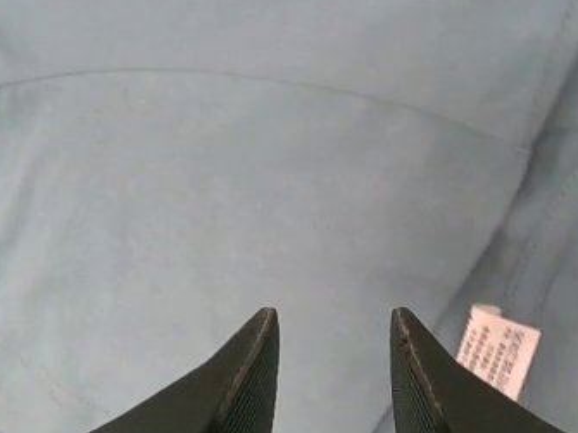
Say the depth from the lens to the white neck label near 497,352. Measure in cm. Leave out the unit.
20.7
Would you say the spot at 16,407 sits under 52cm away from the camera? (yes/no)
Yes
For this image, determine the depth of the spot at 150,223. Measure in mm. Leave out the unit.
265
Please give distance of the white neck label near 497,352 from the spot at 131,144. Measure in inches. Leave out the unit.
6.1
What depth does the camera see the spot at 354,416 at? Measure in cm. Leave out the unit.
23.5
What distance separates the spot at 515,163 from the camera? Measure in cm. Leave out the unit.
19.9
